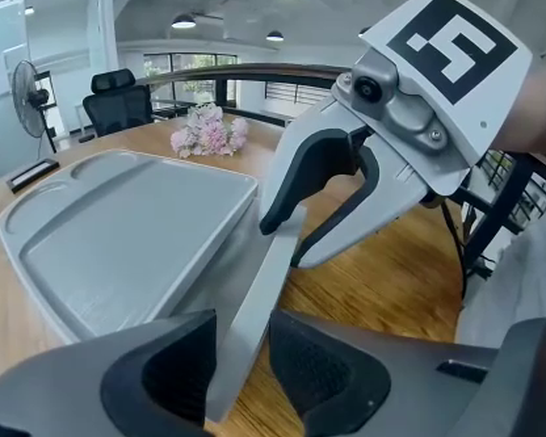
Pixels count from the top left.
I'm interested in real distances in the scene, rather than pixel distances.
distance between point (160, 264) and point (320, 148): 13.9 cm.
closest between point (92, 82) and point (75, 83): Point (92, 82).
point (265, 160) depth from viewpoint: 45.5 cm.
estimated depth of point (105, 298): 8.5 cm.
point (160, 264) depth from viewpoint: 11.1 cm.
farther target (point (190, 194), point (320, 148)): Point (190, 194).
